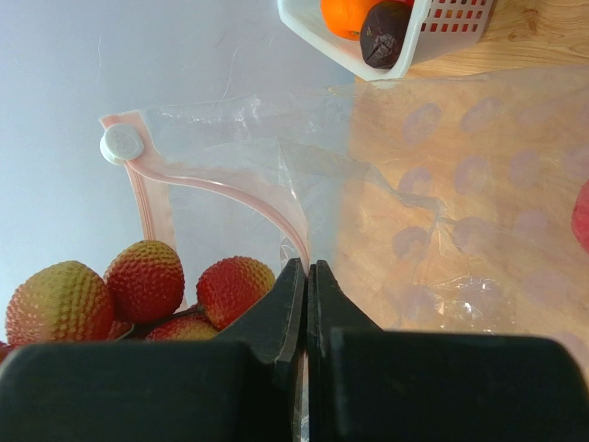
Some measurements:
Where along the depth axis is the spot at pixel (482, 423), counting from the camera? (Unit: metres) Digits only.

0.029

Where along the depth axis is the spot at pixel (493, 104), counting from the camera? (Unit: metres) Digits only.

0.353

Roughly how far is the spot at pixel (573, 316) from the spot at pixel (326, 293) in the actual scene? (Unit: metres) Digits only.

0.312

What is the distance between the camera and the spot at pixel (547, 56)? (Unit: metres) Digits only.

0.300

please estimate depth for the spot at pixel (326, 293)
(Unit: metres) Digits only.

0.104

In terms of distance from the camera, does the spot at pixel (413, 373) exceed the spot at pixel (270, 307)? (yes/no)

no

